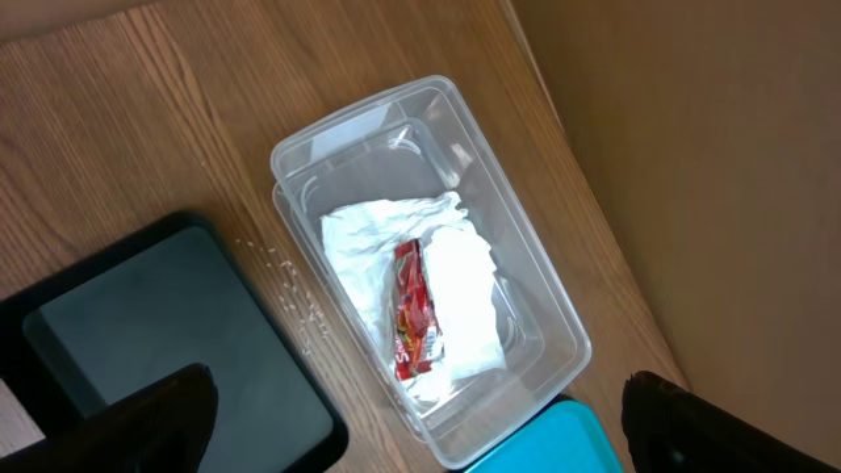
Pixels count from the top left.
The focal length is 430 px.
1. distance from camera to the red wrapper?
41.0 cm.
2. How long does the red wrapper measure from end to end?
13.0 cm.
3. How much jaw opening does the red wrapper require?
3.7 cm.
